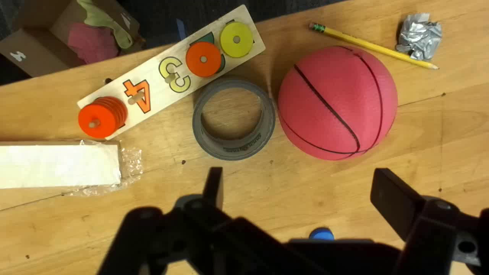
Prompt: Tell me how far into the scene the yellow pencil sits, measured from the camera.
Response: 33.7 cm

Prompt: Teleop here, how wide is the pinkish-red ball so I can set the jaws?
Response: 11.2 cm

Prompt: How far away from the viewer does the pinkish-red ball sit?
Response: 24.4 cm

